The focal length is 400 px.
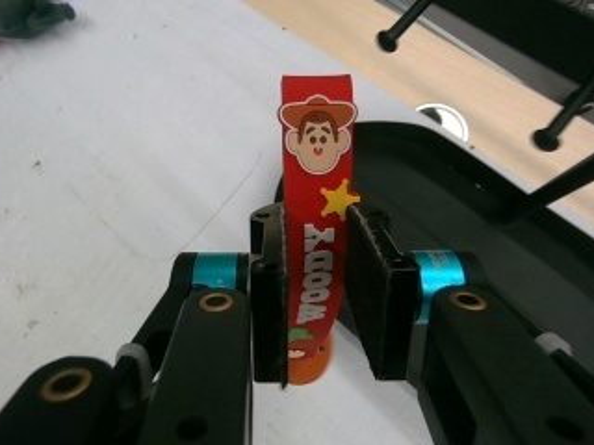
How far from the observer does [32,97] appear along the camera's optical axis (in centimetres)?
37.9

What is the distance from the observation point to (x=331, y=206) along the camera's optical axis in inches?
4.39

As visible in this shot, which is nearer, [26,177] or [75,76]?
[26,177]

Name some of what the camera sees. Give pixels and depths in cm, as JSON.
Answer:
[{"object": "red strap", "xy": [318, 230], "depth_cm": 11.5}]

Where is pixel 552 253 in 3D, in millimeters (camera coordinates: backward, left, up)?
(-302, -185, -22)

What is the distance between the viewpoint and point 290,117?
101 mm

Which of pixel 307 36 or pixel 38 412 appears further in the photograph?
pixel 307 36

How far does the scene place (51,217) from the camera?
343mm

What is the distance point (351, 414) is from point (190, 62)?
1.086 feet

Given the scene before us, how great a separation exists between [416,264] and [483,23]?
0.131 metres

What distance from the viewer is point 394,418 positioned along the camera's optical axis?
11.19 inches

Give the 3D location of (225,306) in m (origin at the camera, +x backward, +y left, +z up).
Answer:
(-0.067, 0.012, -0.014)

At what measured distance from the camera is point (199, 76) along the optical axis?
369mm

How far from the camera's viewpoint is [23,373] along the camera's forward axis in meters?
0.309

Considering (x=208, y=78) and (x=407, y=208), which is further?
(x=208, y=78)

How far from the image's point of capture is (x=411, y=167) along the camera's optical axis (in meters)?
0.330

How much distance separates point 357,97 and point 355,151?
0.052 m

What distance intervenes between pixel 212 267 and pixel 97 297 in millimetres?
283
